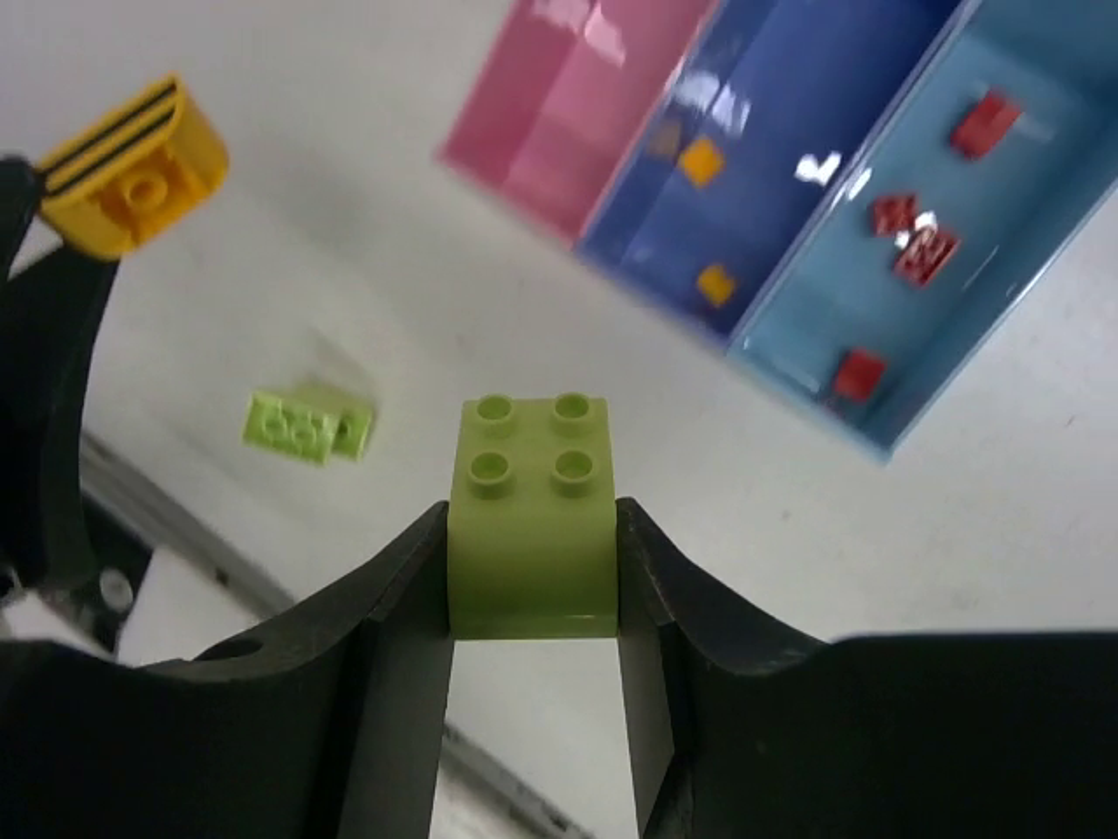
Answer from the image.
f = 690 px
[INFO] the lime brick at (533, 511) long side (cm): 5.0
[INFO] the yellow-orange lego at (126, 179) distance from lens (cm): 21.6
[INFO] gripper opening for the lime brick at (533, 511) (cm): 3.1
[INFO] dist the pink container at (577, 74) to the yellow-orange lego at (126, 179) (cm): 21.0
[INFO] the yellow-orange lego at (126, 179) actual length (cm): 5.8
